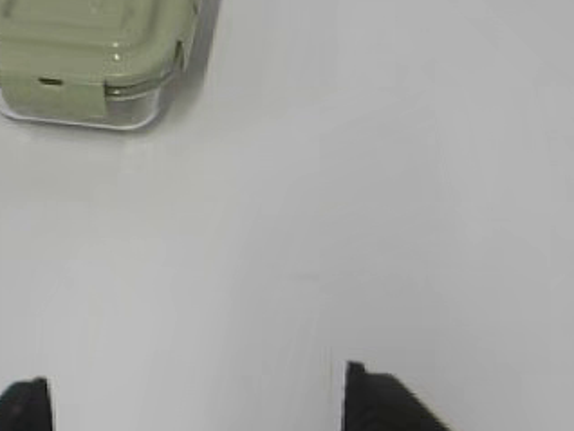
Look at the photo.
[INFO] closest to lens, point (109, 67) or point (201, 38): point (109, 67)
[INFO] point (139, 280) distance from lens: 15.0 inches
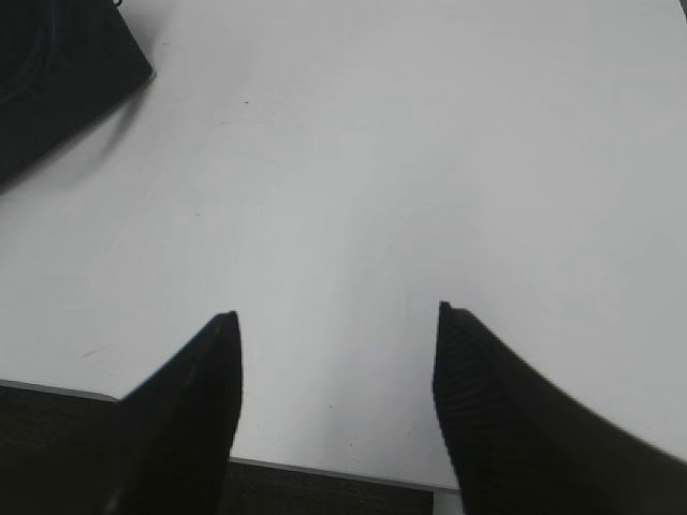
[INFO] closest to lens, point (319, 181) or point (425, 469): point (425, 469)
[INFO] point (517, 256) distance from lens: 14.8 inches
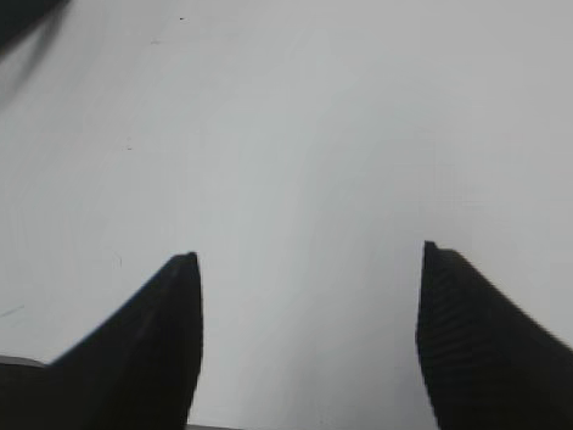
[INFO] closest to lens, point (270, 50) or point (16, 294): point (16, 294)
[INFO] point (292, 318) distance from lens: 13.3 inches
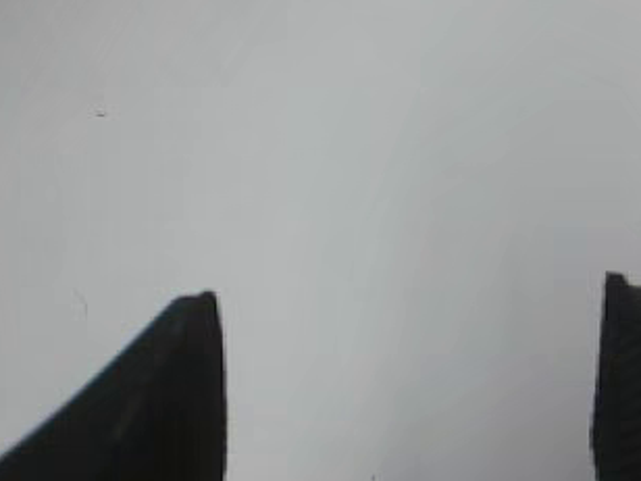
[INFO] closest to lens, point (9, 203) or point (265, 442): point (265, 442)
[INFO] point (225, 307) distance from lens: 14.2 inches
